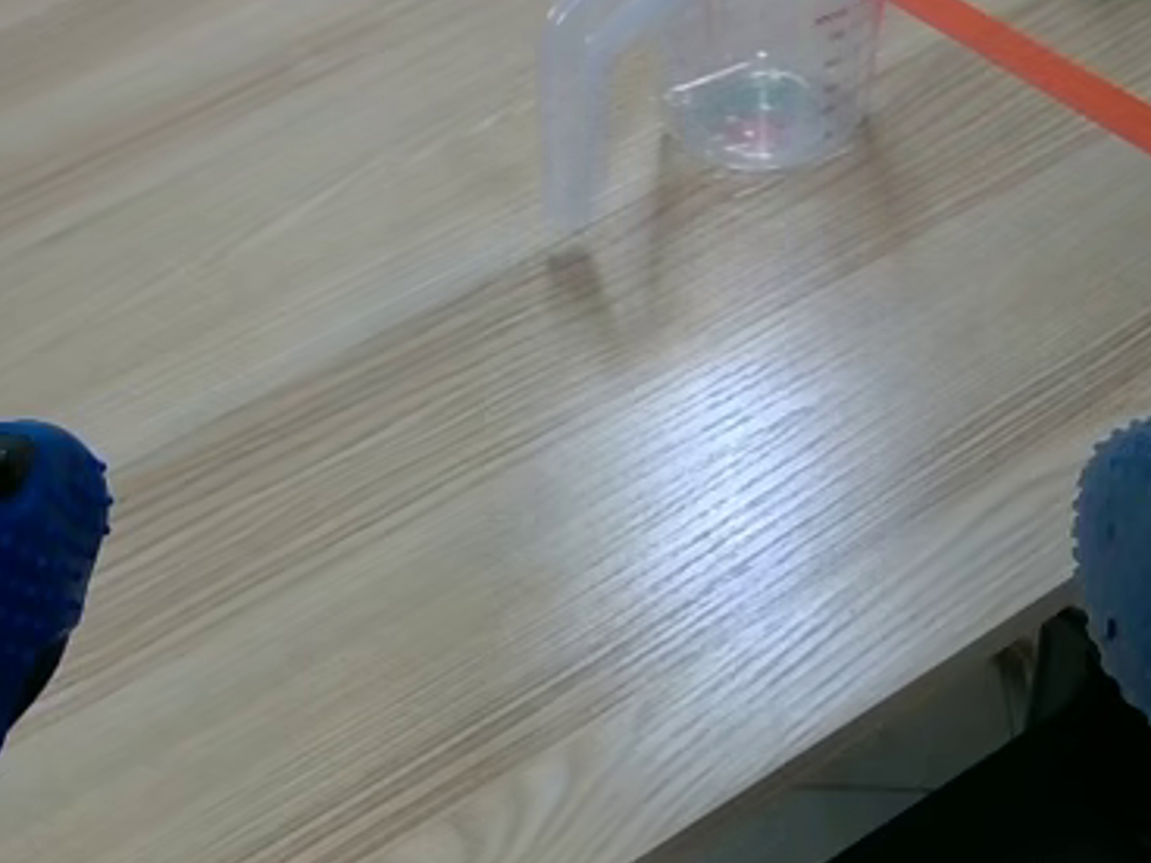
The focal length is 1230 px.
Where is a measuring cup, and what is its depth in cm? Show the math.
Position in the image: (758, 26)
Opposite edges: (546, 38), (877, 26)
Span in pixels = sqrt((877 - 546)^2 + (38 - 26)^2) = 331 px
Real span ≈ 11.0 cm
Distance = focal length * real span / span in pixels = 1230 * 11.0 / 331 = 40.9 cm
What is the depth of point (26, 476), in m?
0.099
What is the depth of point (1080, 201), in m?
0.403
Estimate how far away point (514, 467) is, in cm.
37.7
